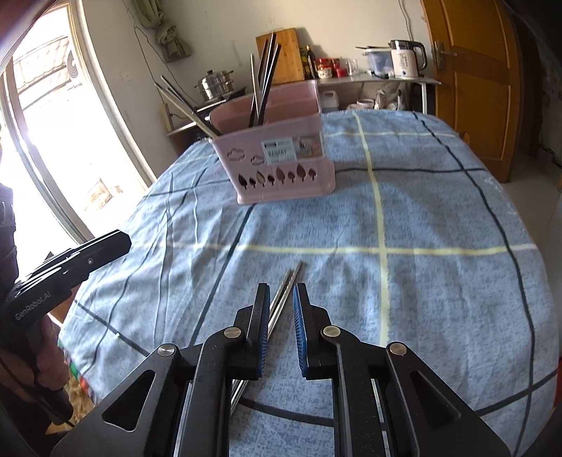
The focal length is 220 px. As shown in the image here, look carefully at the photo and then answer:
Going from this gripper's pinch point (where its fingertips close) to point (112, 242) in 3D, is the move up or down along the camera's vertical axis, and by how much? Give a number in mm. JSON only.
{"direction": "up", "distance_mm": 32}

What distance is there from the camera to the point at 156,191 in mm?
470

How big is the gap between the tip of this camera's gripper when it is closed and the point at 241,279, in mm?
101

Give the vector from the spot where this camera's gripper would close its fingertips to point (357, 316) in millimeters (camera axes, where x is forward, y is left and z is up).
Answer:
(32, -63, -30)

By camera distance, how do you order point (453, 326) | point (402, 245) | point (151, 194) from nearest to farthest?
point (453, 326) < point (402, 245) < point (151, 194)

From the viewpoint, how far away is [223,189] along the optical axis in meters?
0.364

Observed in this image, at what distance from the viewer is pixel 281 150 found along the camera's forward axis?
24.9 centimetres

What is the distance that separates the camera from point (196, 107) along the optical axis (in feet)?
4.020

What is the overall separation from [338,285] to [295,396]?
0.103 metres

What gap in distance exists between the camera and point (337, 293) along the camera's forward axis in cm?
18.0

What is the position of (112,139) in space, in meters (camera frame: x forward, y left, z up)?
(1.062, 1.167, 0.675)

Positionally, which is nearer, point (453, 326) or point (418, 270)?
point (453, 326)

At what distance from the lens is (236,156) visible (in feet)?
0.870

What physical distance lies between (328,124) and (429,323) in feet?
1.540

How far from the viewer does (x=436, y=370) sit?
0.343ft

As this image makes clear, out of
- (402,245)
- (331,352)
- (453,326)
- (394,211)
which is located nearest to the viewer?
(331,352)

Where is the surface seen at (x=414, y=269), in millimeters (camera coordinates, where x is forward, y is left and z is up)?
(169, -124, -31)

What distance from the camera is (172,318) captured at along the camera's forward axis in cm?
20.6

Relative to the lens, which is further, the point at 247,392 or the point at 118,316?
the point at 118,316

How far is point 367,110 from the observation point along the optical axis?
467mm

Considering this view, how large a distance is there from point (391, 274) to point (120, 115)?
1.611 m

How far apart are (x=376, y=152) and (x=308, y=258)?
237 millimetres

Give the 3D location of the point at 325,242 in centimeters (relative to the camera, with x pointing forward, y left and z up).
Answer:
(22.4, -4.8, -0.7)

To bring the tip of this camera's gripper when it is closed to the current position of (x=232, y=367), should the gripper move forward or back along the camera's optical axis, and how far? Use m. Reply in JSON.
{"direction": "back", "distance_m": 0.065}

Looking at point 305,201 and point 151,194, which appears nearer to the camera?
point 305,201

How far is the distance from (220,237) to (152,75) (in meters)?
1.680

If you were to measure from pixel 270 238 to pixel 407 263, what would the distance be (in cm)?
15.1
